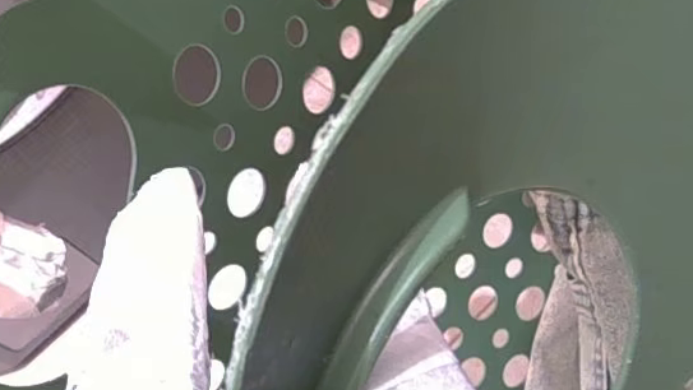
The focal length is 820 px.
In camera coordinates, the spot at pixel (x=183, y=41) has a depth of 243 mm.
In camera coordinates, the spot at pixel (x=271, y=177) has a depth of 267 mm.
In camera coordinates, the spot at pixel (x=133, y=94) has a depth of 237 mm.
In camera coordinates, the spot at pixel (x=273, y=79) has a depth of 260 mm.
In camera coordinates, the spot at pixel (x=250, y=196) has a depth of 264 mm.
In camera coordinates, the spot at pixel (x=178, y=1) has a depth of 239 mm.
